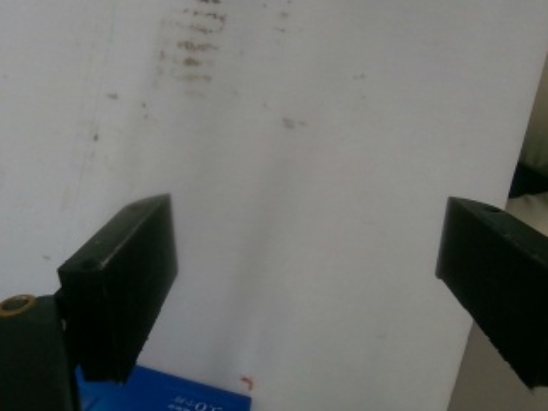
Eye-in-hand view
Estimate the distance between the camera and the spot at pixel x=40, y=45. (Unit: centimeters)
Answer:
26.0
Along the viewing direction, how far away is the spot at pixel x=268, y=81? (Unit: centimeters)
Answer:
26.0
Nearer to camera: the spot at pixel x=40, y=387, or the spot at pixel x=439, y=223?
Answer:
spot at pixel x=40, y=387
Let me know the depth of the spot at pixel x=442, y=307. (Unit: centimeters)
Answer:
26.5
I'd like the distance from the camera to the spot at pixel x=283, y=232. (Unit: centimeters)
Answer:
26.3
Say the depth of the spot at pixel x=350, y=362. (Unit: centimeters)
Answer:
26.6
